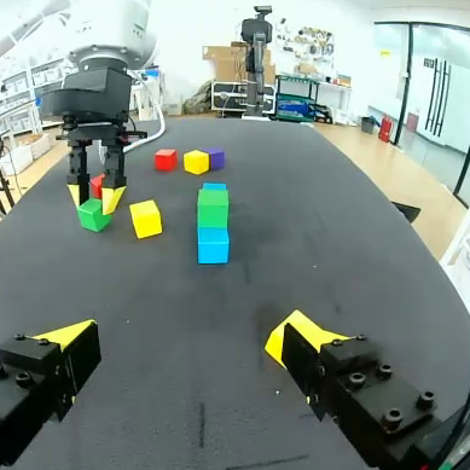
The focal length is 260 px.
Width across the blue cube at pixel (x=212, y=238), please. Measure in cm. Number only.
Answer:
3.0
Ranking the yellow cube at pixel (x=145, y=213) and the red cube at pixel (x=166, y=156) by distance from the camera, which comes out farther?
Answer:
red cube
which one closer to camera, the blue cube at pixel (x=212, y=238) or the green cube at pixel (x=93, y=220)?
Answer:
blue cube
